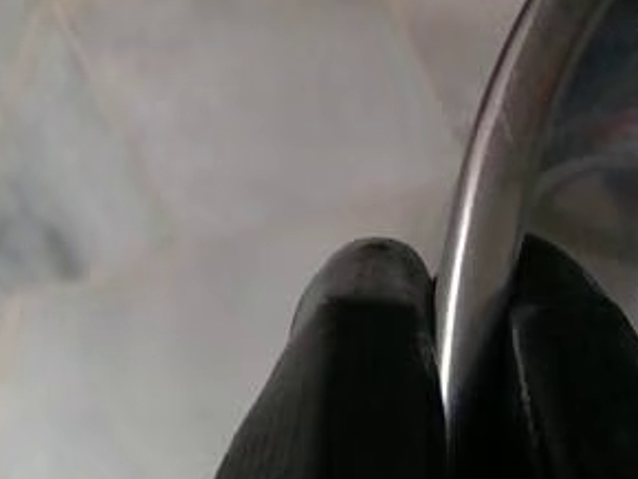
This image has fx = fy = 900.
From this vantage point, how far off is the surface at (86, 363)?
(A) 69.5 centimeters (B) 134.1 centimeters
A
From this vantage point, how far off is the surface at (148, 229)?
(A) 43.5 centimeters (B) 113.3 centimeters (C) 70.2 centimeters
C
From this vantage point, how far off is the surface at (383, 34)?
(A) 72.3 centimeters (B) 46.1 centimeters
A
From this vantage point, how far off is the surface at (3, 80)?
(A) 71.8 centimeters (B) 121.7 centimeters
A
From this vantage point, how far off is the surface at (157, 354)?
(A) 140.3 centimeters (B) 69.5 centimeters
B
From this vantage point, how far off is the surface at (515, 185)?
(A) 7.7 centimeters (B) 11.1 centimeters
A
